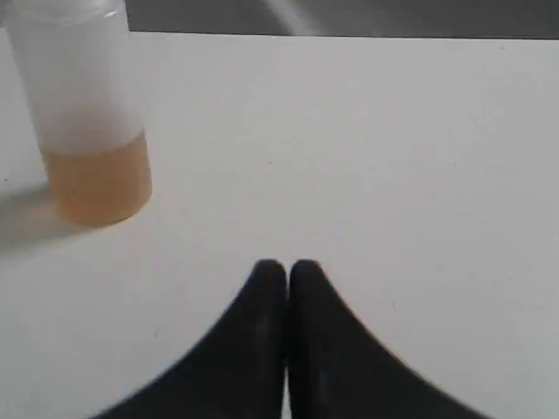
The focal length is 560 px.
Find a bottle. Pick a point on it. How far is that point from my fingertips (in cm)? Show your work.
Where the fingertips would meet: at (292, 305), depth ~ 12.1 cm
Bottle: at (68, 19), depth ~ 31.3 cm
Ahead = object depth - fingertip depth = 31.3 - 12.1 = 19.2 cm
Right of the fingertips ~ -12.1 cm
Down from the fingertips ~ -11.7 cm
Straight-line distance = sqrt(ahead**2 + right**2 + down**2) = sqrt(19.2**2 + (-12.1)**2 + (-11.7)**2) = 25.5 cm
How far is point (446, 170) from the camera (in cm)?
45.5
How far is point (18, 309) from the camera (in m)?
0.323
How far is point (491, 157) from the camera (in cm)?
47.4
